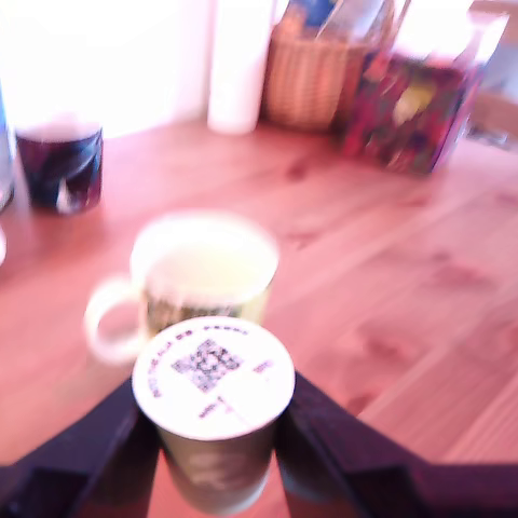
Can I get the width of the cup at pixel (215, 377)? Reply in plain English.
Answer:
Just about 2.9 centimetres.
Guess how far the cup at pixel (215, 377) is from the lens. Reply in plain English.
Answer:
It's 10.0 centimetres away.
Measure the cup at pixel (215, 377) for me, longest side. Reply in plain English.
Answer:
It comes to about 4.2 centimetres.
